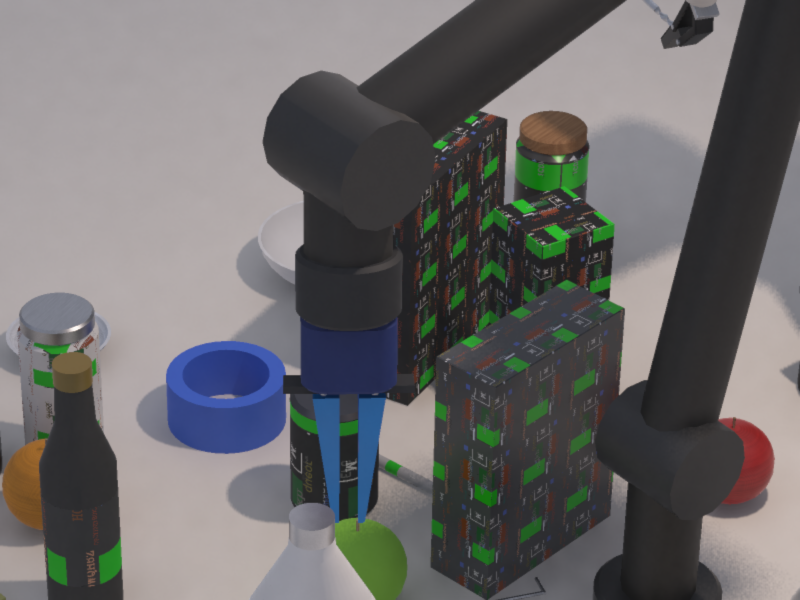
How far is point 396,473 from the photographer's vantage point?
7.568 ft

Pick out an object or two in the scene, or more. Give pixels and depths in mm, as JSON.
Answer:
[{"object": "bottle", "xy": [79, 492], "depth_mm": 2067}]

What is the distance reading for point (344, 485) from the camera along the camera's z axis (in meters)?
2.231

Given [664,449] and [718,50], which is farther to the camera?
[718,50]

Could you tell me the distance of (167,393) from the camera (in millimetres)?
2350

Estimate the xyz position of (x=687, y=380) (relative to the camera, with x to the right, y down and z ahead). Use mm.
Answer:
(214, 60, 2011)

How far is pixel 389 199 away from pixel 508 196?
3.211 ft

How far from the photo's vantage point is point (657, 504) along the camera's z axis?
206.1 centimetres

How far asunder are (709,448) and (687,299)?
118mm

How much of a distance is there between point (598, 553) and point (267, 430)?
316 mm

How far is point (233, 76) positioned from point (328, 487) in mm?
1144

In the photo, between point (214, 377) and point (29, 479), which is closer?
point (29, 479)

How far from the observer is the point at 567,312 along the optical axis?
2151 millimetres

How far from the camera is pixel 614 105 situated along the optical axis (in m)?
2.879

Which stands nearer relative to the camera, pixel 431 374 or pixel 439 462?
pixel 439 462

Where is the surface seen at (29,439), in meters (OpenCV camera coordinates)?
(-0.314, 0.118, 2.295)

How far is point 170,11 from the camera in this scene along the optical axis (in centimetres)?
305.0

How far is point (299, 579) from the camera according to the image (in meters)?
1.753
